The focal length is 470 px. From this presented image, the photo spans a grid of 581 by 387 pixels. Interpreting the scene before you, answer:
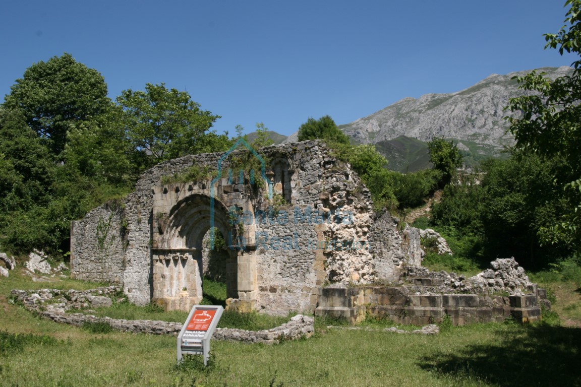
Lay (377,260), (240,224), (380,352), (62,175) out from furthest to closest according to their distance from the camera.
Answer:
(62,175), (377,260), (240,224), (380,352)

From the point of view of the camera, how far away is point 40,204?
25562 mm

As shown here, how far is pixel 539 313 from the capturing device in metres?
11.9

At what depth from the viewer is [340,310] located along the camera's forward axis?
11867 mm

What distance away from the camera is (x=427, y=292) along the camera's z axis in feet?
41.0

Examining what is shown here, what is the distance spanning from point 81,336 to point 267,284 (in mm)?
5229

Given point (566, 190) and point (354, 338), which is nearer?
point (566, 190)

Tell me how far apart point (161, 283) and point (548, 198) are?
12285 millimetres

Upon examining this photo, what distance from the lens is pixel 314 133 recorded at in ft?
127

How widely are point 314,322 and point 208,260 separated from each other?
10.4 meters

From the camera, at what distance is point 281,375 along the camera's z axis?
7.07 metres

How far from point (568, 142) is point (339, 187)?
6.64m

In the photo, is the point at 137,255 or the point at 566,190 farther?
the point at 137,255

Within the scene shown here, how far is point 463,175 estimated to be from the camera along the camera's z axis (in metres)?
36.6

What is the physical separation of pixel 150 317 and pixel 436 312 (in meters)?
8.07

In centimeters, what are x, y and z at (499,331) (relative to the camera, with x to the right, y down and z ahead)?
(476, 316, 1073)

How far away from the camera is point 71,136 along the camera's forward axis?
2927 cm

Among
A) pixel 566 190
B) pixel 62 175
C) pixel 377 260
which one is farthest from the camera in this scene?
pixel 62 175

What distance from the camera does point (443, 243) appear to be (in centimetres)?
2528

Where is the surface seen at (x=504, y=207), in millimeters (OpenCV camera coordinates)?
(10626, 713, 23344)

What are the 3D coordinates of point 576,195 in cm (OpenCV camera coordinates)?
(421, 3, 693)

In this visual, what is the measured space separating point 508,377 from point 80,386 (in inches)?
241

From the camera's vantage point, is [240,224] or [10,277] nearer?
[240,224]
